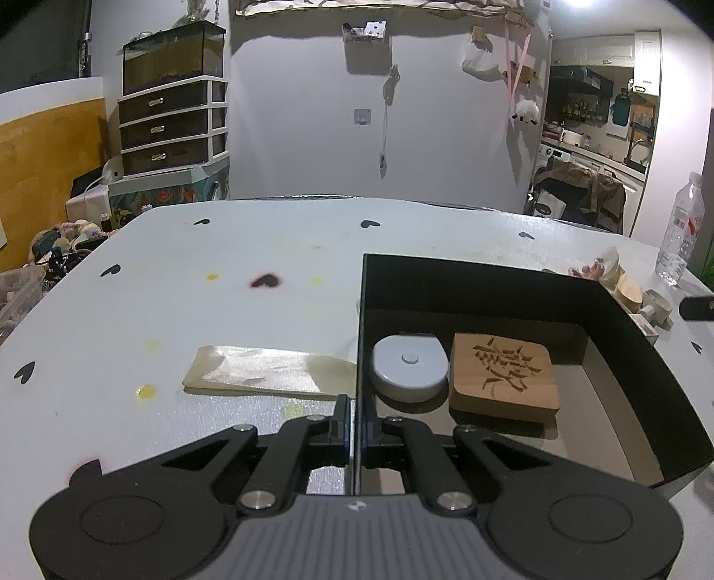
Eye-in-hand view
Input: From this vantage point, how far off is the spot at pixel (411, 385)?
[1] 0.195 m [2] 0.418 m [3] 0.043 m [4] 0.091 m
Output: [1] 0.195 m
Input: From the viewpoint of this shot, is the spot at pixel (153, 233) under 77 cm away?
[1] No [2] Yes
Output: [2] Yes
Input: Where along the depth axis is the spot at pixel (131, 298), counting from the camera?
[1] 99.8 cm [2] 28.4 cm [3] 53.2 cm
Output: [2] 28.4 cm
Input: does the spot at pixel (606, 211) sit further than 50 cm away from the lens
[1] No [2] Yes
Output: [2] Yes
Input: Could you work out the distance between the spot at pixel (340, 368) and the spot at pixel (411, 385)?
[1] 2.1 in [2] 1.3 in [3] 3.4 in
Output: [1] 2.1 in
